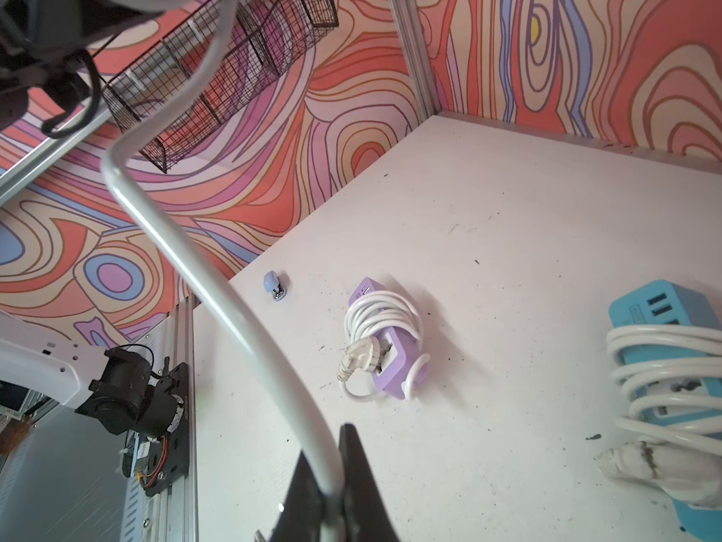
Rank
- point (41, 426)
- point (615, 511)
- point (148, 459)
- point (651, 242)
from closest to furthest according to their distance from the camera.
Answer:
1. point (615, 511)
2. point (651, 242)
3. point (148, 459)
4. point (41, 426)

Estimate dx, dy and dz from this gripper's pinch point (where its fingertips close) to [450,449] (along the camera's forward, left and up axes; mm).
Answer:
(211, -94, -111)

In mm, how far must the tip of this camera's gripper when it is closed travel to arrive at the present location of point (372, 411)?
284

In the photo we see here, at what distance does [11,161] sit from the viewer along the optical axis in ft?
1.474

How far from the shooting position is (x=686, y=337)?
0.230m

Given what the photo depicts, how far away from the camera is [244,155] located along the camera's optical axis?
0.623 metres

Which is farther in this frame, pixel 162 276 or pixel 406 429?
pixel 162 276

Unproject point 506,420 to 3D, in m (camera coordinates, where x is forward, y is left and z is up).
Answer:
(0.303, -0.135, -0.131)

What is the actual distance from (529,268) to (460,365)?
0.463 feet

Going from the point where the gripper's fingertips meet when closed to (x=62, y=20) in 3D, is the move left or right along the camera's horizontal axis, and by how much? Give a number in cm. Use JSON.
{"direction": "left", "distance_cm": 11.7}

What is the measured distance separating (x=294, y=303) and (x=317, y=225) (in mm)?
191

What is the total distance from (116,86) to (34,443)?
29.26 inches

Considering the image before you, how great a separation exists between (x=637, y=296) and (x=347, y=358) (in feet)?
0.843

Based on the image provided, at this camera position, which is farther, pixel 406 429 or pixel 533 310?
pixel 533 310

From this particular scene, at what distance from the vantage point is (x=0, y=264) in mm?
504

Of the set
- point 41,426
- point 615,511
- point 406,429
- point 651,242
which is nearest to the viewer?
point 615,511

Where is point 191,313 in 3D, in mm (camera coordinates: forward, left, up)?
(653, 388, -91)

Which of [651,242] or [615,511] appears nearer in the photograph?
[615,511]

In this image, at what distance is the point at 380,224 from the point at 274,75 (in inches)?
13.44

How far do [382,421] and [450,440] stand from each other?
0.240ft

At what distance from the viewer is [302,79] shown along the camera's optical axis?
2.006 ft

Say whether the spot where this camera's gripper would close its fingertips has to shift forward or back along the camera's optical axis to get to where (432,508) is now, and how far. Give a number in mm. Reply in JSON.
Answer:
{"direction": "forward", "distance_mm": 188}

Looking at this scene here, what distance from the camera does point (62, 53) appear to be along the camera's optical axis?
0.126 metres

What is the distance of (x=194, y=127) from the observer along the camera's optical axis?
1.778 feet

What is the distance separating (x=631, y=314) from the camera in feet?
0.922

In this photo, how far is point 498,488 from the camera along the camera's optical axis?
0.901 feet

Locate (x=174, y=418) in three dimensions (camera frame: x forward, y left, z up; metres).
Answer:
(0.454, 0.298, -0.219)
